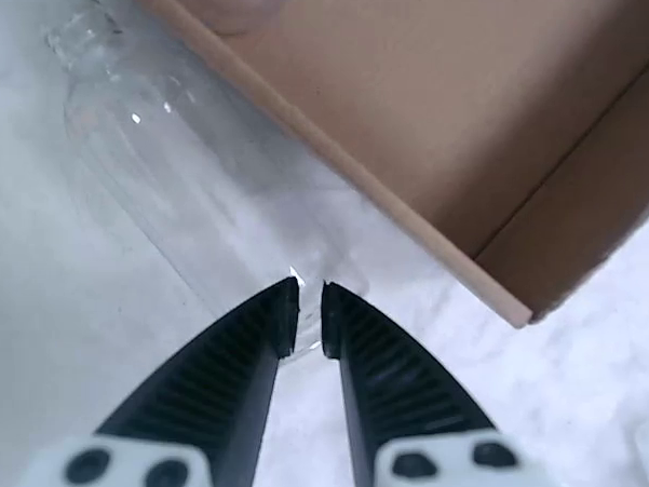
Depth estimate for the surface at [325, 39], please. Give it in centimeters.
16.3cm or so.

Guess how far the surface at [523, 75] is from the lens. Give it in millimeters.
Approximately 165mm.

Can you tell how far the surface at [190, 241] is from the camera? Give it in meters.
Roughly 0.170m.

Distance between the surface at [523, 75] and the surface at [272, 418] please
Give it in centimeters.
15.0cm or so.

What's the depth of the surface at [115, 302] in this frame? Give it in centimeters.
17.2cm from the camera.

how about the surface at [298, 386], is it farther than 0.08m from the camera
Yes

